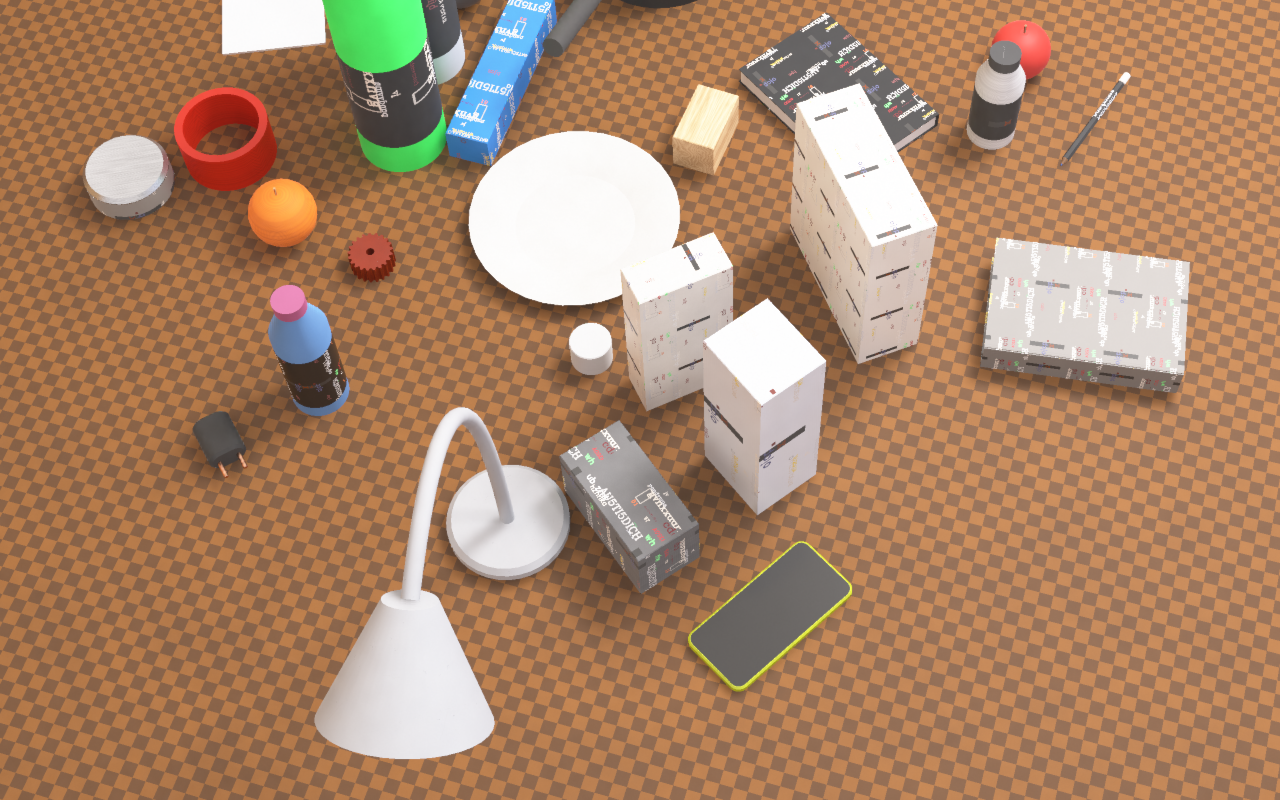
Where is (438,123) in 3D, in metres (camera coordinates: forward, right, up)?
(1.904, -0.199, 0.274)

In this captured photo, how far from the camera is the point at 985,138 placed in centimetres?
189.9

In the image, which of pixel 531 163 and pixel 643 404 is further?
pixel 531 163

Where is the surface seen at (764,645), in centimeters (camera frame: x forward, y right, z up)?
(165.2, 10.7, -21.1)

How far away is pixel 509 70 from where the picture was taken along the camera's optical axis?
193.6 cm

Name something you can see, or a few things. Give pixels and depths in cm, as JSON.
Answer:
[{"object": "bottle", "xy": [306, 353], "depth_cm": 169.6}, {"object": "box", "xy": [500, 80], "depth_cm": 193.0}]

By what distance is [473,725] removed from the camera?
4.345 ft

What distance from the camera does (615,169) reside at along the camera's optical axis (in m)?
1.906

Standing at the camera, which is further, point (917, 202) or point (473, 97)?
point (473, 97)

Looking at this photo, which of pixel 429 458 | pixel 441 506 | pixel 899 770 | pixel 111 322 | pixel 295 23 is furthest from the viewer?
pixel 295 23

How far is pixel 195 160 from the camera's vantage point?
188.7cm

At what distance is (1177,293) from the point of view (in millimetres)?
1781

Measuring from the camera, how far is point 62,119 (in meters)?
1.975

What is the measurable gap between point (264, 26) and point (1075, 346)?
90.4 cm

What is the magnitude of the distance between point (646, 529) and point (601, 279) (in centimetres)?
30.3

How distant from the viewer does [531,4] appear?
1.977 m

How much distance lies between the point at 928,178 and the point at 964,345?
0.636 ft

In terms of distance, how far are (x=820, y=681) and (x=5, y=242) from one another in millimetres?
913
